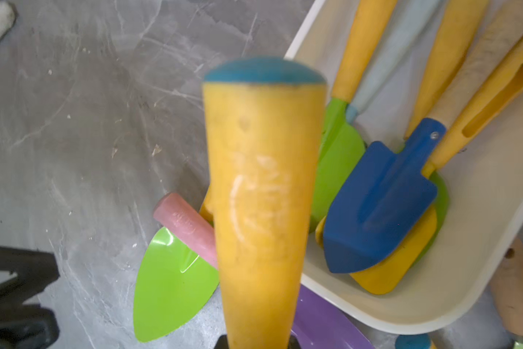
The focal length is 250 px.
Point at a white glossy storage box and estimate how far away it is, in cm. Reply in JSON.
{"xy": [495, 176], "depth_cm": 16.9}
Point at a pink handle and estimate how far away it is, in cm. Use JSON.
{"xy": [173, 211], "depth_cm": 19.7}
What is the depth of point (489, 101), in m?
0.17
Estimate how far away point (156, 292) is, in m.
0.23
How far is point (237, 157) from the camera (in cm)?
5.0
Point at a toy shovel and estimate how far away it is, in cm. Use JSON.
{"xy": [385, 196], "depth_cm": 18.5}
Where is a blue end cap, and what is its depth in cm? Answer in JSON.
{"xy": [412, 346], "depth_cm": 17.7}
